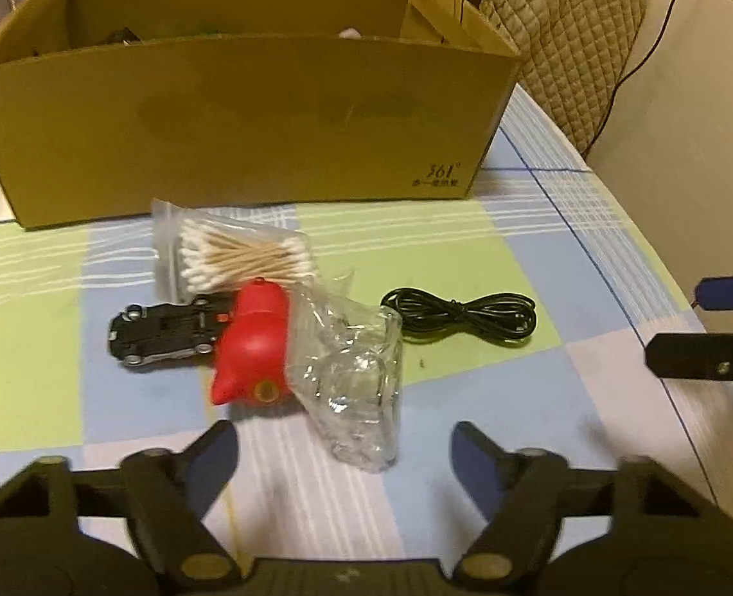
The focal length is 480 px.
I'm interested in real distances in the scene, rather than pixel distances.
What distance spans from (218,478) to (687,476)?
30.0 cm

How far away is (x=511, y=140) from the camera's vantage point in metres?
0.440

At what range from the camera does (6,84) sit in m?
0.182

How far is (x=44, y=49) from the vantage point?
270 millimetres

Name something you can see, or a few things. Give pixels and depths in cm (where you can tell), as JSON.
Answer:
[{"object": "box", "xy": [245, 119], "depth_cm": 25.6}, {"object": "red toy", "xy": [253, 353], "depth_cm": 20.7}, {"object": "black car", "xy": [165, 335], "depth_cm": 22.9}, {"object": "clear bag", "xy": [354, 376]}, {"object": "black cord", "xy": [460, 315]}]

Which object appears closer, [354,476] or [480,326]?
[354,476]

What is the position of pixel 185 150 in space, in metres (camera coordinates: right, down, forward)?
(-0.107, -0.089, 0.262)

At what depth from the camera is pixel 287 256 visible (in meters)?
0.272

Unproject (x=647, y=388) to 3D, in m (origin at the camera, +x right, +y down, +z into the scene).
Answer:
(0.199, 0.062, 0.292)

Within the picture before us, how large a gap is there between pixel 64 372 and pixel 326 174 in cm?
20.4

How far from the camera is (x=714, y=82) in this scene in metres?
0.639

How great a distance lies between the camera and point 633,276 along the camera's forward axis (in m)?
0.360

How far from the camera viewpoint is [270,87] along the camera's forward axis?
0.242 metres

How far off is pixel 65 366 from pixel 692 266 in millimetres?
985

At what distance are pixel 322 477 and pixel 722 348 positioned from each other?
0.621 feet

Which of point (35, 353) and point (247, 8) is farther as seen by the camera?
point (247, 8)

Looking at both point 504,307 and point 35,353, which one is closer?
point 35,353

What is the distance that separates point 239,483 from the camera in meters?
0.212
